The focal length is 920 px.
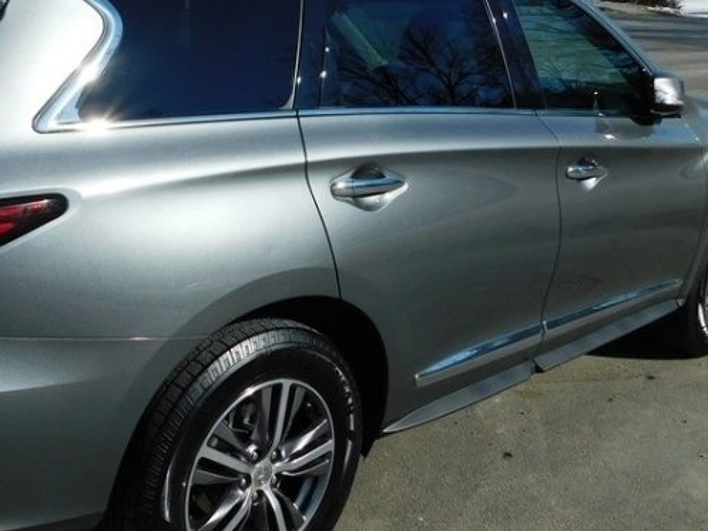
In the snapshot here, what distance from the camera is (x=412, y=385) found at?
2.86 m

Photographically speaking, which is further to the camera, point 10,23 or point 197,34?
point 197,34

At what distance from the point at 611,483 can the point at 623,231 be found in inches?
35.8

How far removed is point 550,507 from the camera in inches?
124

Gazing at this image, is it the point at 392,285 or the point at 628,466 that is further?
the point at 628,466

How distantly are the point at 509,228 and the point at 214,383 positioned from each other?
1222 millimetres

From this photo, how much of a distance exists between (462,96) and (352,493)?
1.36 m

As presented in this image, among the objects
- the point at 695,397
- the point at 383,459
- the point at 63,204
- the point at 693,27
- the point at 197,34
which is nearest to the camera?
the point at 63,204

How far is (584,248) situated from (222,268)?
166 centimetres

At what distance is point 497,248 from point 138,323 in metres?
1.34

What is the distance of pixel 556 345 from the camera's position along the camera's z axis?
3.45 meters

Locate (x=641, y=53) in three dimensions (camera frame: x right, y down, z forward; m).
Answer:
(1.17, -0.88, 3.89)

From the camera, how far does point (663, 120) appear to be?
12.6 ft

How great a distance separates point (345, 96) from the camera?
8.59ft

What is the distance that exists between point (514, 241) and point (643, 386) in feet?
4.54

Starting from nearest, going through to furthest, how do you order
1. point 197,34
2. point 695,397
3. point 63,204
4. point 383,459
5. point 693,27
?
point 63,204
point 197,34
point 383,459
point 695,397
point 693,27

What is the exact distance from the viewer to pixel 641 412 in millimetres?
3872

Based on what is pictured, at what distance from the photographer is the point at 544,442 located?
3.58m

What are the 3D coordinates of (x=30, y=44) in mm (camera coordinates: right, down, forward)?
(-732, -499, 1973)

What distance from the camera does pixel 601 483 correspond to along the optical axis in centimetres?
332

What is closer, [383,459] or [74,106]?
[74,106]

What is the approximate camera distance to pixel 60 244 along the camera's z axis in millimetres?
1931

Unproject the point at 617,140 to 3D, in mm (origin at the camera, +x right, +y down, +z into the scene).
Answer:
(966, -472, 3527)
